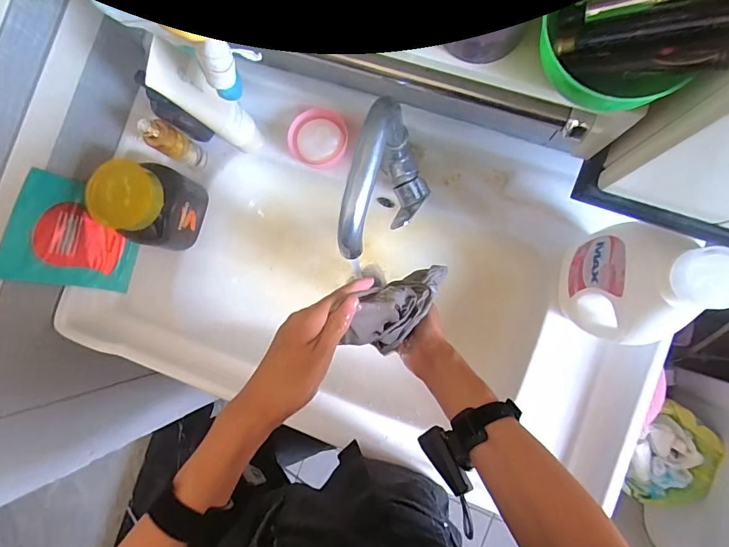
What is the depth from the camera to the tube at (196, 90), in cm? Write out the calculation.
Edges: (147, 56), (264, 139)
True span across the line of sight ≈ 18.5 cm
Apparent span = √((264 - 147)² + (139 - 56)²) = 143 px
Focal length ≈ 420 px
Distance = focal length × true span / apparent span = 420 × 18.5 / 143 = 54.3 cm
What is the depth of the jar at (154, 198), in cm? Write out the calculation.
Edges: (86, 183), (203, 222)
True span across the line of sight ≈ 17.4 cm
Apparent span = √((203 - 86)² + (222 - 183)²) = 123 px
Distance = focal length × true span / apparent span = 420 × 17.4 / 123 = 59.4 cm
